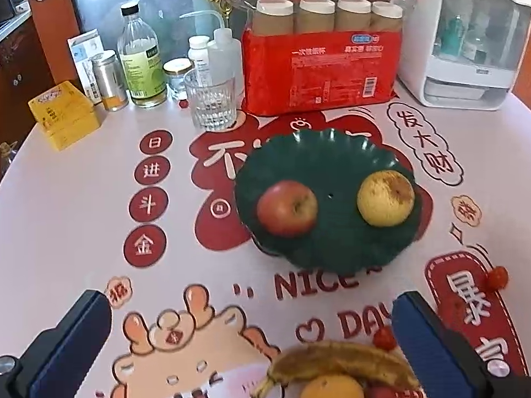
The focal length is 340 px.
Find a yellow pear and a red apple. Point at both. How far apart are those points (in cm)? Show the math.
Yellow pear: pixel (385, 196), depth ≈ 35.8 cm
Red apple: pixel (285, 207), depth ≈ 35.6 cm
Difference across the image ≈ 11.5 cm
Depth difference = 35.8 - 35.6 = 0.2 cm
Total distance = √(difference across the image² + depth difference²) = √(11.5² + 0.2²) = 11.5 cm
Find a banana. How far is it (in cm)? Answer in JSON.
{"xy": [340, 362], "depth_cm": 26.6}
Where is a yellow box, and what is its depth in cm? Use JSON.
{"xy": [63, 114], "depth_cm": 53.9}
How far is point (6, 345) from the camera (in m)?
0.304
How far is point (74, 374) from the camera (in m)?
0.079
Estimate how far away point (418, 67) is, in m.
0.537
